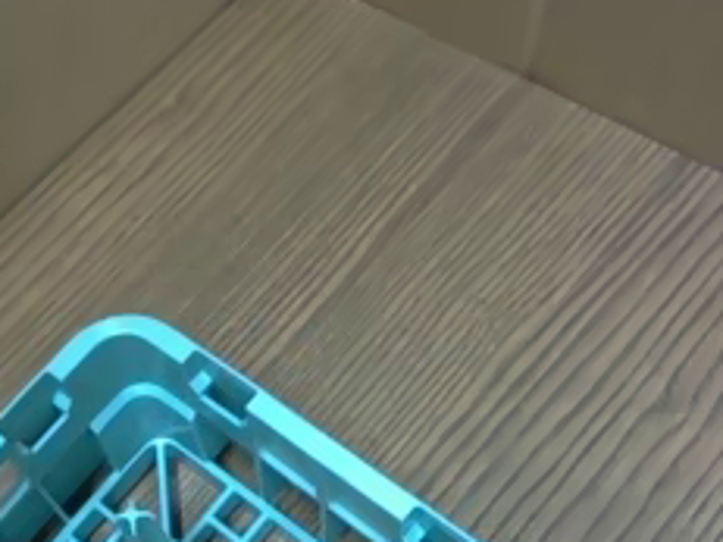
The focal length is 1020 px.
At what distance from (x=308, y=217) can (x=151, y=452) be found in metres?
0.155

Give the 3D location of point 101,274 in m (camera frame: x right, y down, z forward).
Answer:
(-0.132, 0.001, 0.507)

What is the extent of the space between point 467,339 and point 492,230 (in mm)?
61

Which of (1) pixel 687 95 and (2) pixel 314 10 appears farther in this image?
(2) pixel 314 10

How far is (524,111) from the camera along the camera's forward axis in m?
0.555

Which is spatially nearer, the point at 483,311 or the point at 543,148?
the point at 483,311

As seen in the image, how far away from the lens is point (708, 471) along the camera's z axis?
1.475ft

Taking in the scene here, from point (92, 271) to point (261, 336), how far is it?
0.097m

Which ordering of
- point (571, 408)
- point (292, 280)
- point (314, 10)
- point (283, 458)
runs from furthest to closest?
point (314, 10) → point (292, 280) → point (571, 408) → point (283, 458)

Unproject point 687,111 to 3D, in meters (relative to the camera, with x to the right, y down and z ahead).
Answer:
(0.142, -0.070, 0.515)

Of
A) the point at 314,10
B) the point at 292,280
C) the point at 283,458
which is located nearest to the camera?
the point at 283,458

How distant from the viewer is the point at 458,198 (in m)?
0.527

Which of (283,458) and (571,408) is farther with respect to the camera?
(571,408)

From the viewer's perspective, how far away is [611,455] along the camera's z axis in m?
0.453

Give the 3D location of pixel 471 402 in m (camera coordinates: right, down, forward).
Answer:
(0.046, 0.059, 0.468)

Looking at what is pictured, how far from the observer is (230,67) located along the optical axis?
58.2 cm

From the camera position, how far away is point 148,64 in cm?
57.7

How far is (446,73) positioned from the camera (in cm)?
57.1

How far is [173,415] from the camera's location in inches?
16.01

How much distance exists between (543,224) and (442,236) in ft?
0.150

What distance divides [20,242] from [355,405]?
19.9 centimetres

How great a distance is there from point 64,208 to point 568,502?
28.8 cm

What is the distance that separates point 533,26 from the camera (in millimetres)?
537
